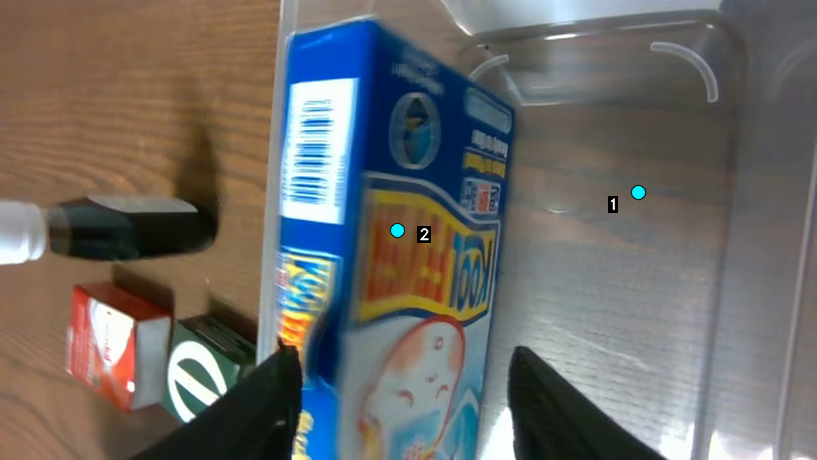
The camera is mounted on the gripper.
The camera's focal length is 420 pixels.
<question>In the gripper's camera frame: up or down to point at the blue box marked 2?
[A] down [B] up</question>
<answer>[B]</answer>
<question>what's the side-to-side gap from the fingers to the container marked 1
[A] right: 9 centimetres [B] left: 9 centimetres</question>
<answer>[A]</answer>
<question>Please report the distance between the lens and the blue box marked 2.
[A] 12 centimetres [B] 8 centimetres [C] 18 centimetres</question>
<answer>[A]</answer>
